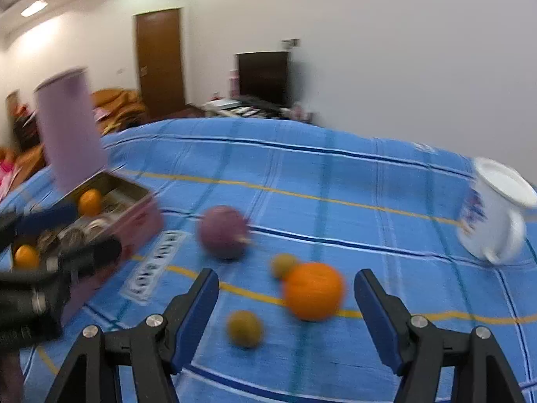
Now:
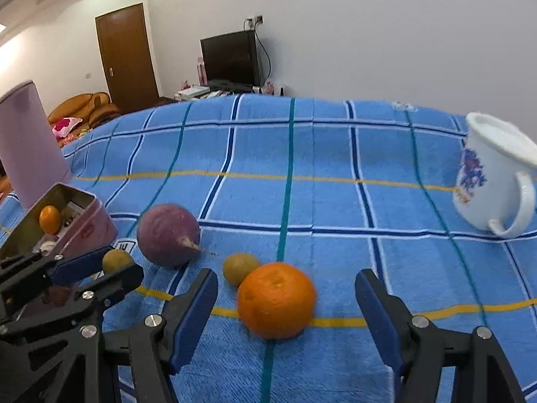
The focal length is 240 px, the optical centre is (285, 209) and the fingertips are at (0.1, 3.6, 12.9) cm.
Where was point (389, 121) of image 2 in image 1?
[411, 160]
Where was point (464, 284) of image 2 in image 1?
[460, 299]
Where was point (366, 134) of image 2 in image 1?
[391, 170]
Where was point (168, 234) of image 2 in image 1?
[229, 230]
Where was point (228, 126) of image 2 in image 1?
[272, 147]
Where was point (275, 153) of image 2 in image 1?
[314, 177]
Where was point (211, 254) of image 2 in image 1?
[259, 253]
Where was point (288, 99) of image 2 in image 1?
[324, 130]
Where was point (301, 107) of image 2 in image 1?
[336, 139]
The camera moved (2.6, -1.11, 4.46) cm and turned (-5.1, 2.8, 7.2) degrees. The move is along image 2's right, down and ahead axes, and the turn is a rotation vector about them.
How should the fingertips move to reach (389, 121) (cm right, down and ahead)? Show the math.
Match in image 1: (411, 160)
Lens distortion: too large to triangulate
Estimated depth ~ 26.5 cm
Right of the camera ~ 13.0 cm
Down from the camera ~ -11.0 cm
From the fingertips = (right, down, depth) - fingertips = (13.0, -11.0, 26.5) - (0.1, 3.6, 12.9) = (12.9, -14.6, 13.6) cm
Would closing now pinch that exact spot? no
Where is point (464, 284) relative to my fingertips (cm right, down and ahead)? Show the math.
Match in image 1: (460, 299)
Lens distortion: large, but it mostly cancels out here
With the camera's turn undone = (460, 299) rotated by (5.1, -2.8, -7.2) degrees = (447, 252)
Shift in y = 252 - 284 = -32 px
Pixels from centre = 252 - 209 = 43 px
Depth = (focal length * move down - pixels from centre * move ahead) / shift = (240 * (-1.11) - 43 * 4.46) / (-32) = (-266.4 - 191.78) / (-32) = -458.18 / (-32) = 14.3 cm
Right of the camera ~ 14.1 cm
Down from the camera ~ 5.9 cm
From the fingertips = (right, down, depth) - fingertips = (14.1, 5.9, 14.3) - (0.1, 3.6, 12.9) = (14.0, 2.3, 1.4) cm
Would closing now pinch that exact spot? no
